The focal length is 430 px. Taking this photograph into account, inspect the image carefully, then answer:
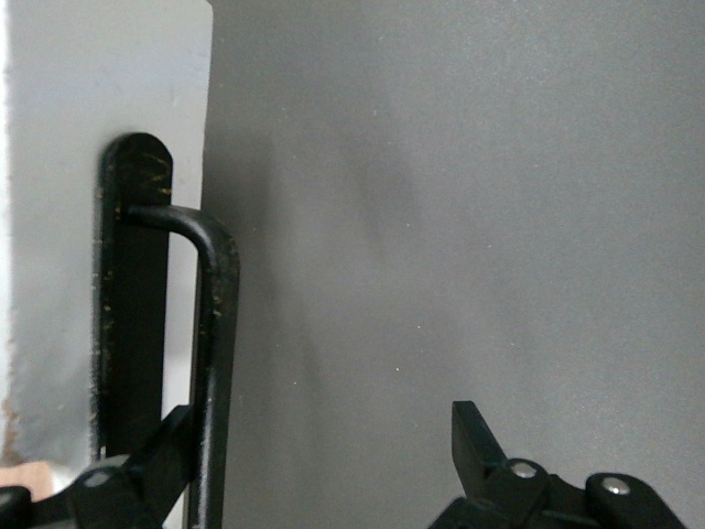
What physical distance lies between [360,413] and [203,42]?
0.235 meters

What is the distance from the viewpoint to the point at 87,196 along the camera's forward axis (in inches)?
4.91

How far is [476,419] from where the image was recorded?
13.5 cm

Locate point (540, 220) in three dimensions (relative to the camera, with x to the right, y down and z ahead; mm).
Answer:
(109, -28, 251)

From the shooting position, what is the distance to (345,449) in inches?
11.68

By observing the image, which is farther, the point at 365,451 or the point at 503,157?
the point at 365,451

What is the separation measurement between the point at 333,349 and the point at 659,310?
19.8 cm

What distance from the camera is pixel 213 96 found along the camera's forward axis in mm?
284

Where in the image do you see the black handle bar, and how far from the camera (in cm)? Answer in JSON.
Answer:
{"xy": [215, 331], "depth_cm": 12.4}

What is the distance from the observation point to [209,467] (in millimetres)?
131

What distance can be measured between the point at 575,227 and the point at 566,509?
186 mm

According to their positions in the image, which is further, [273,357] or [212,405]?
[273,357]

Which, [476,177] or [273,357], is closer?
[476,177]

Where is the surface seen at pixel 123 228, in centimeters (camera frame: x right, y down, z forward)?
(-7.4, -1.3, 13.5)

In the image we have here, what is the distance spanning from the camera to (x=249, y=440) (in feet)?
1.022

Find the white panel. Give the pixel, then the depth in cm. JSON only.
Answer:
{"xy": [67, 164], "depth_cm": 11.9}

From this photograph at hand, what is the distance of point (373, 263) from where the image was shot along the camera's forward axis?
276mm

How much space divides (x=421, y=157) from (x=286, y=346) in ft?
0.506

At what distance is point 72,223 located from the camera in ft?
0.400
